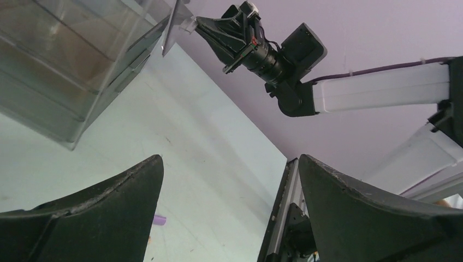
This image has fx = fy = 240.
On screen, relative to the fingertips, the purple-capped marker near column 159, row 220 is lower.
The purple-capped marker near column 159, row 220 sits 238 mm from the gripper's fingertips.
